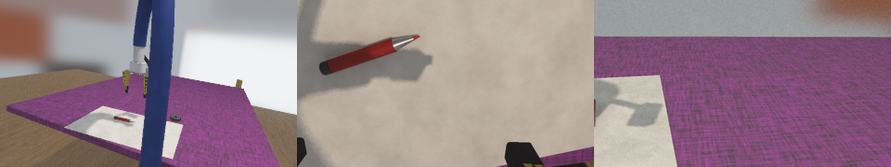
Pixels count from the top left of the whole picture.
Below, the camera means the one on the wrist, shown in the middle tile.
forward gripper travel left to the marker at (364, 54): 114 mm
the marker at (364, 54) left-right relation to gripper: left
